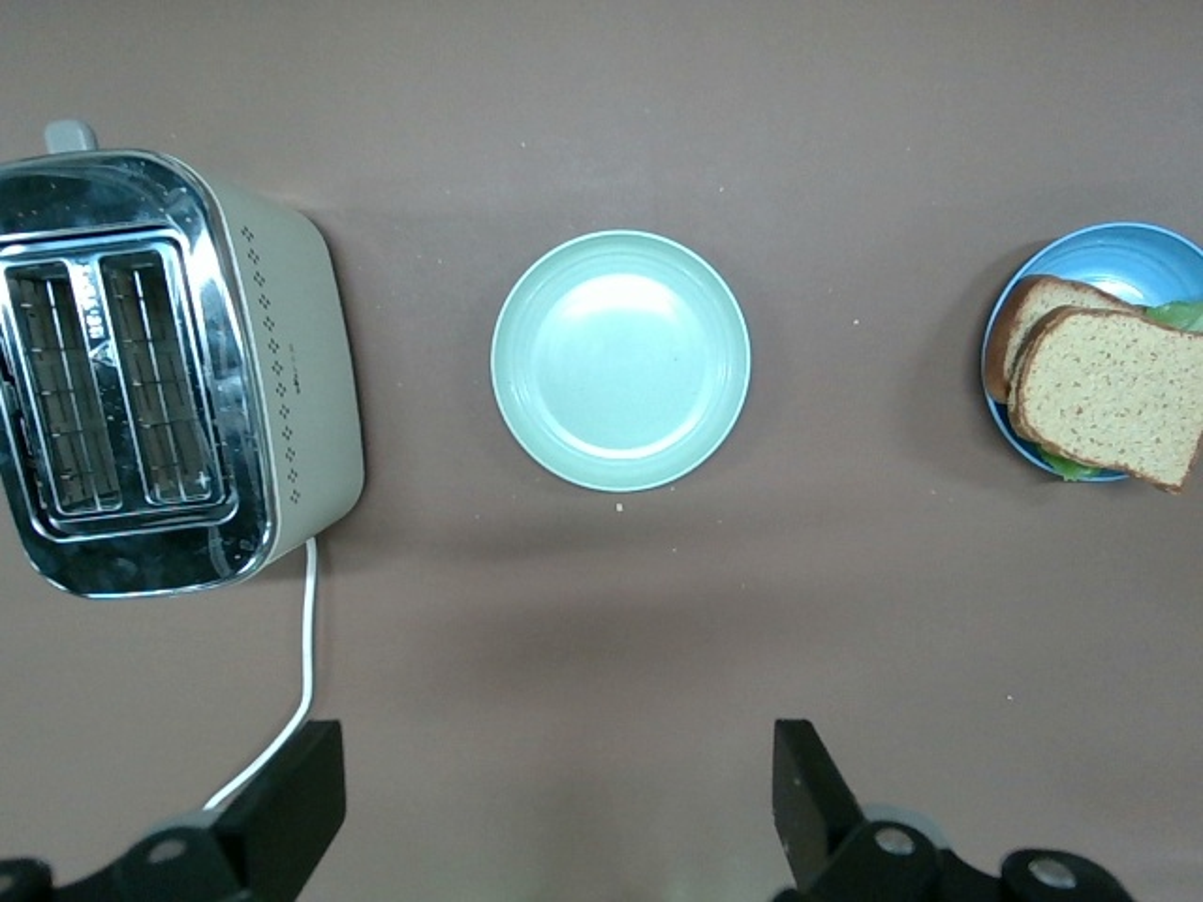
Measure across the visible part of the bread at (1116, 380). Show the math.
True span ~ 10.8 cm
Edges: (1089, 463), (1137, 316)
Span in pixels = sqrt((1137 - 1089)**2 + (463 - 316)**2) = 155 px
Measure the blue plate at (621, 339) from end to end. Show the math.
True span ~ 19.9 cm
Edges: (620, 232), (620, 491)
Span in pixels = 491 - 232 = 259 px
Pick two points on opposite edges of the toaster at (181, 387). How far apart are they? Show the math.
True span ~ 23.9 cm
Edges: (181, 162), (181, 590)
Span in pixels = 590 - 162 = 428 px
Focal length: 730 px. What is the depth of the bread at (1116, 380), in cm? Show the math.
Distance = focal length * true span / span in pixels = 730 * 10.8 / 155 = 50.9 cm
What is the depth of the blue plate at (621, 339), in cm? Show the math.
Distance = focal length * true span / span in pixels = 730 * 19.9 / 259 = 56.1 cm
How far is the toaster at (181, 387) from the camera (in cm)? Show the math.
Distance = focal length * true span / span in pixels = 730 * 23.9 / 428 = 40.8 cm
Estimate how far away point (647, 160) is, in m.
0.56
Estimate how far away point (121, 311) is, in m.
0.41
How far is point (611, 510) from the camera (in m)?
0.60
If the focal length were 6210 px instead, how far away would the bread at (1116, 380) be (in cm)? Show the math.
Distance = focal length * true span / span in pixels = 6210 * 10.8 / 155 = 432.7 cm
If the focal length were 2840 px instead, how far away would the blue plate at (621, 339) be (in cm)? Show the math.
Distance = focal length * true span / span in pixels = 2840 * 19.9 / 259 = 218.2 cm
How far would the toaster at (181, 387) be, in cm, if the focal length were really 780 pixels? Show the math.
Distance = focal length * true span / span in pixels = 780 * 23.9 / 428 = 43.6 cm
